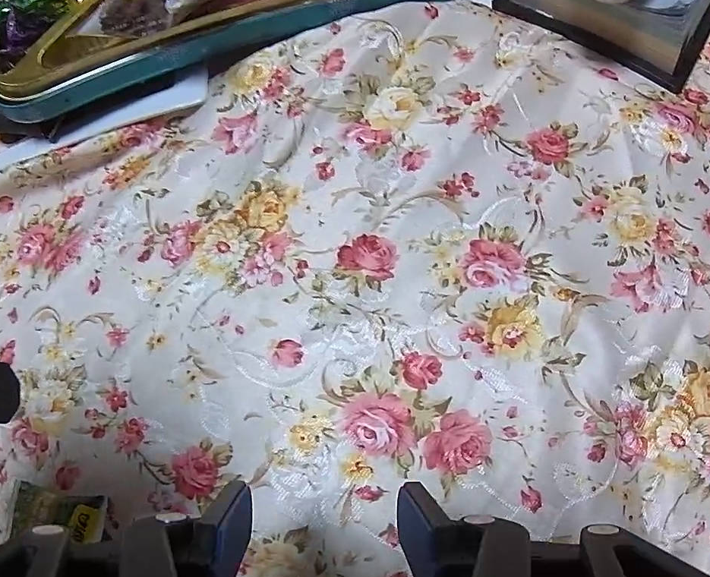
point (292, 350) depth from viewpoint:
234 millimetres
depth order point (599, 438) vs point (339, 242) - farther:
Point (339, 242)
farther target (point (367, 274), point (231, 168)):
Point (231, 168)
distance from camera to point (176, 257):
262 millimetres
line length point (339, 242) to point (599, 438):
138 millimetres
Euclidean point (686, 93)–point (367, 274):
214 millimetres
